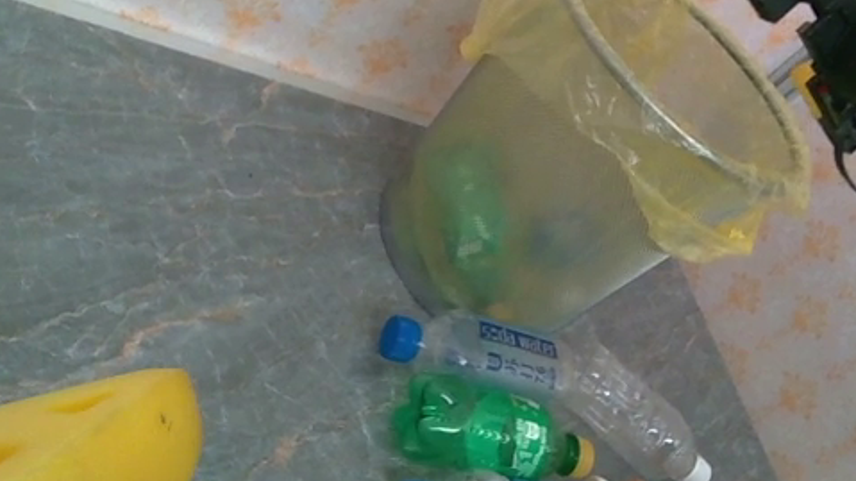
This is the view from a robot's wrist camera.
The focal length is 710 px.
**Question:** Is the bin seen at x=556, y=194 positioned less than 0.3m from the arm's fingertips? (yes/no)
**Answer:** No

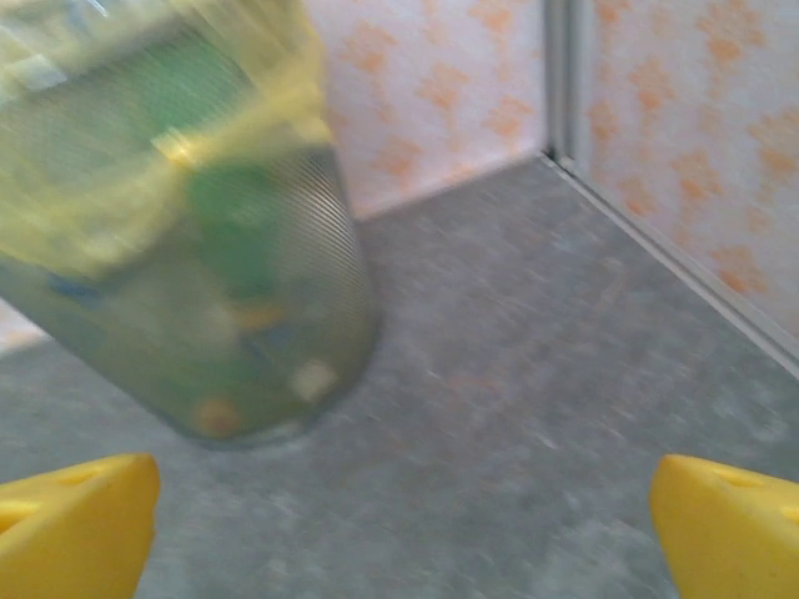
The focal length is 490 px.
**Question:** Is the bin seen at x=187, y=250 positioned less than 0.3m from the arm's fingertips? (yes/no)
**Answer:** Yes

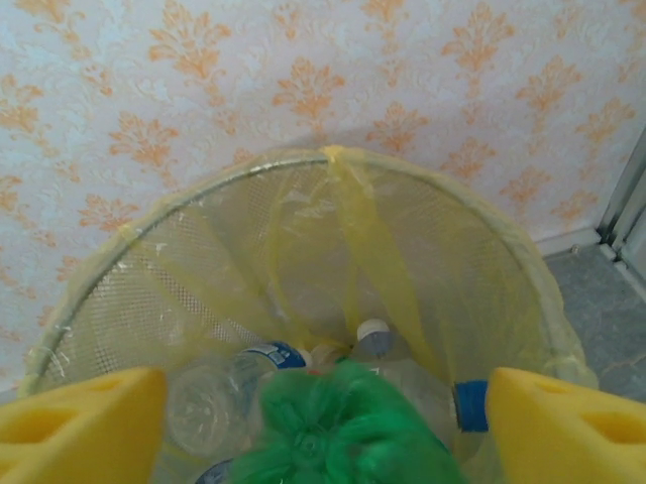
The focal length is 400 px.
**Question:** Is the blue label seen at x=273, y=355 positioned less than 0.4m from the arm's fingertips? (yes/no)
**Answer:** Yes

